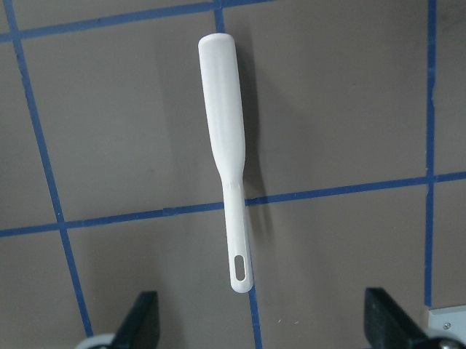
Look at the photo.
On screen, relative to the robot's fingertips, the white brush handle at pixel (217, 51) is higher.
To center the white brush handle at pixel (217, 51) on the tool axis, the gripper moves 3.0 centimetres left and 16.6 centimetres up.
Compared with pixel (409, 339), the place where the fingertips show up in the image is higher.
